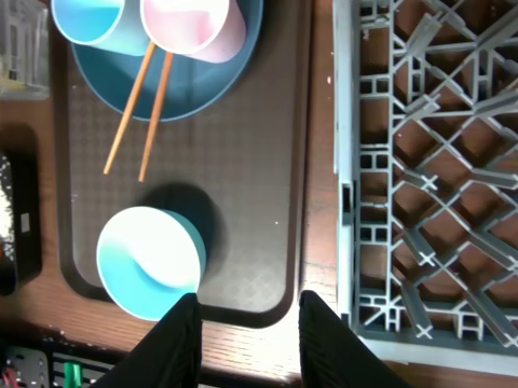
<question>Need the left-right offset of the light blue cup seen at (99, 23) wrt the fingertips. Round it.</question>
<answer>Left 14 cm</answer>
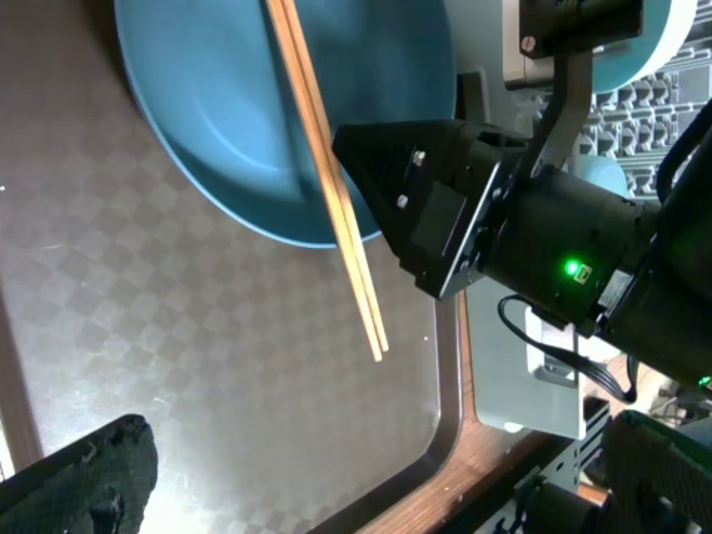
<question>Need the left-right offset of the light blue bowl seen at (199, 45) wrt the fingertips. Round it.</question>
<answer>Left 9 cm</answer>
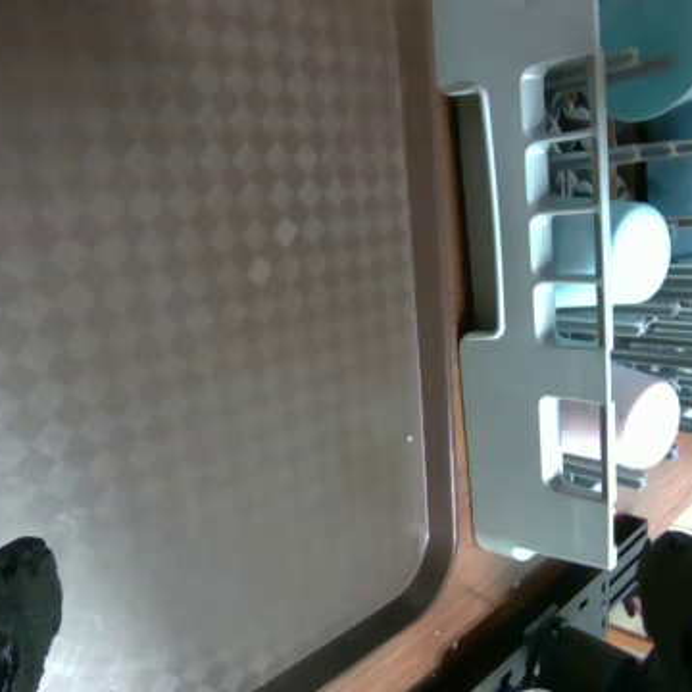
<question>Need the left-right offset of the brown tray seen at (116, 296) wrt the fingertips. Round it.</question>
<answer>Left 9 cm</answer>
